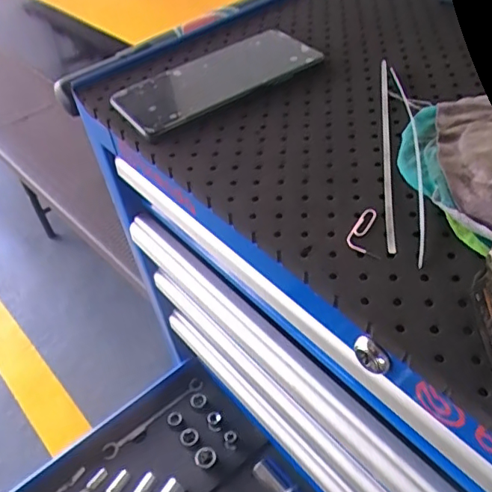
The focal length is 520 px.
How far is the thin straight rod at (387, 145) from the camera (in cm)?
34.5
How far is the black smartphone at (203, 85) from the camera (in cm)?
41.6
